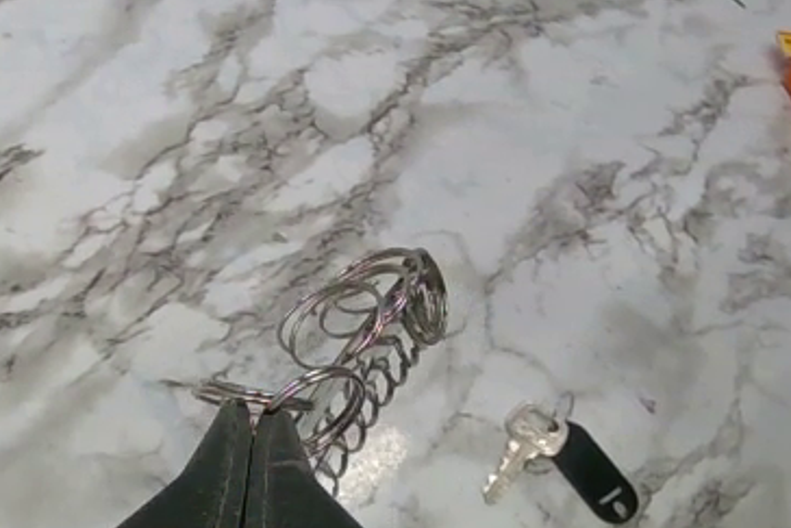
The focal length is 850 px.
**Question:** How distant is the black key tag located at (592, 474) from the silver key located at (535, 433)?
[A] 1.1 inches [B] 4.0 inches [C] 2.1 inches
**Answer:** A

